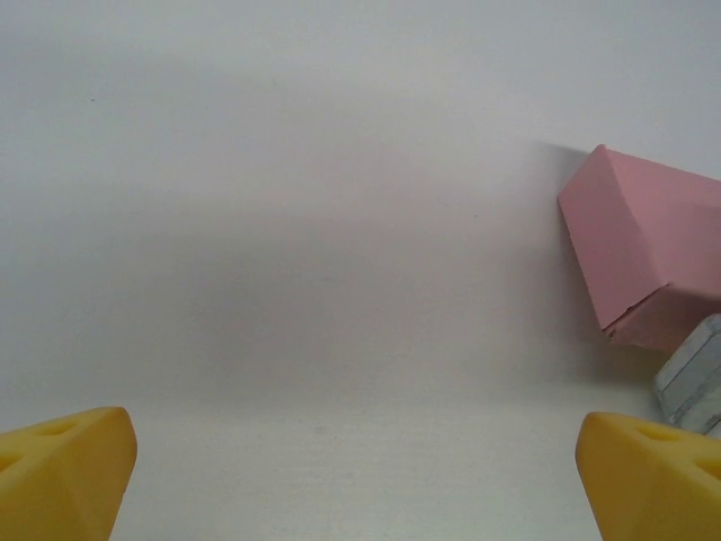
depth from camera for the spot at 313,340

8.5 inches

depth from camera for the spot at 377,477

8.1 inches

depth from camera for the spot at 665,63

13.4 inches

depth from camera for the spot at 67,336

7.5 inches

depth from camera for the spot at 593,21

13.1 inches

